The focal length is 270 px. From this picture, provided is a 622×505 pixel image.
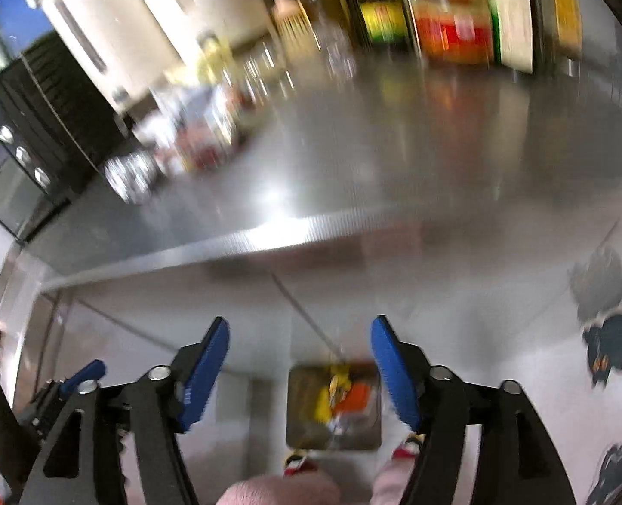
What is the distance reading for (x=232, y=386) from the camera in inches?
27.54

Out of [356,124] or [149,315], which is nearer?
[356,124]

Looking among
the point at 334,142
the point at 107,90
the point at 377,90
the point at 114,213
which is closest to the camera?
the point at 334,142

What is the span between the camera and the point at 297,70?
0.964 ft

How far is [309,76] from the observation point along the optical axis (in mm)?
266

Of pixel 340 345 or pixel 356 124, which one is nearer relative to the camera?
pixel 356 124

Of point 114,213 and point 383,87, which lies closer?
point 383,87

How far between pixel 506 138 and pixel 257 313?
28.3 cm

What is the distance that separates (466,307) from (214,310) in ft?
0.953

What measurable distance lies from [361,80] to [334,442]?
0.618 m

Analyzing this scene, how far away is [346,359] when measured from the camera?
492mm

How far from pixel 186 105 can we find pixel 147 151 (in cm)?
20.2

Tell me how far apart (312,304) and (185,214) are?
14.7 cm

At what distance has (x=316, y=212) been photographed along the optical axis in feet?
0.438

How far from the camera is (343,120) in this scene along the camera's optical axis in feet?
0.589

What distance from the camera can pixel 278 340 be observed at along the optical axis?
379 millimetres

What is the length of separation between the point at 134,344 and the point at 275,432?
58.3 cm

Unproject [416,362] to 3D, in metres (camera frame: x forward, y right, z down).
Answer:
(0.078, 0.035, 0.036)

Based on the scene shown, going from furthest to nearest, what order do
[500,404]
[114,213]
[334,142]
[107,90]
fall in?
[107,90] > [114,213] > [334,142] > [500,404]

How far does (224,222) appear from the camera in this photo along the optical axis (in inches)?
5.97

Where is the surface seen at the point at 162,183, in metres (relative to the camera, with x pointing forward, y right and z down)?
(0.216, -0.140, -0.066)

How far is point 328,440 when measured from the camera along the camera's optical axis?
0.463 metres

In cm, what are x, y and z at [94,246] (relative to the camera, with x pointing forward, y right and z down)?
(20.5, -22.1, -0.7)
